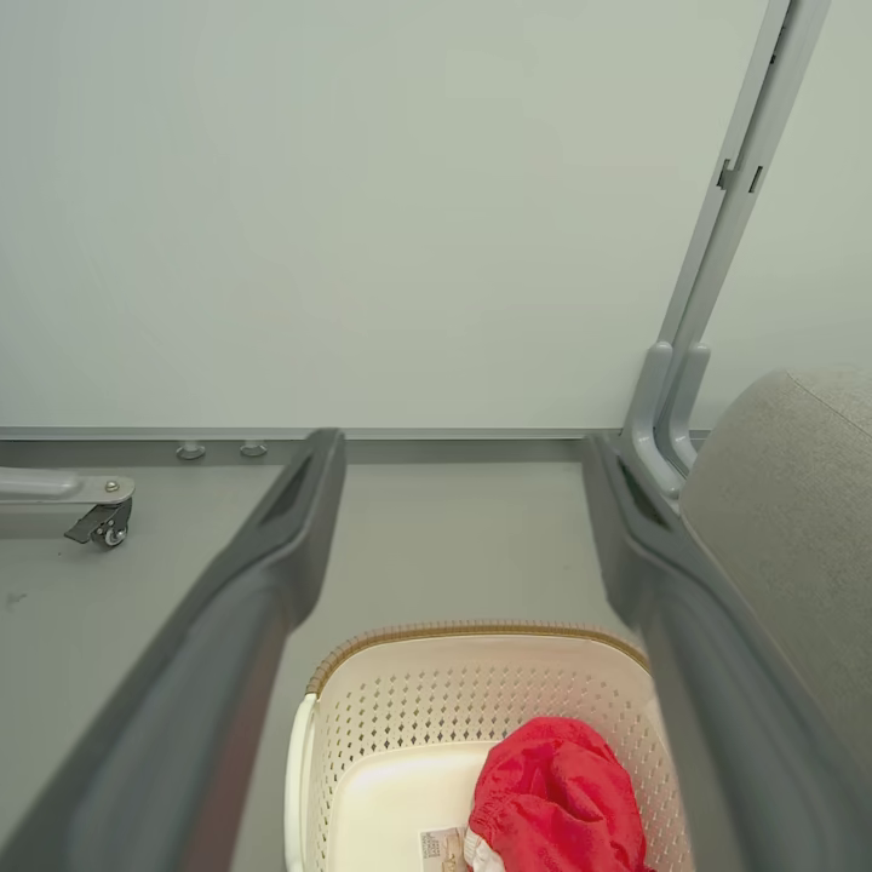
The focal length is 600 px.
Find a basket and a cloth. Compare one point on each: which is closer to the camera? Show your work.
Basket: pixel (426, 688), depth: about 52.4 cm
Cloth: pixel (556, 821), depth: about 43.8 cm
Comparison: 43.8 < 52.4
Closer: cloth
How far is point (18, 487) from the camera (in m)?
0.657
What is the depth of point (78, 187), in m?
0.625
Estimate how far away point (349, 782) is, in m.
0.514
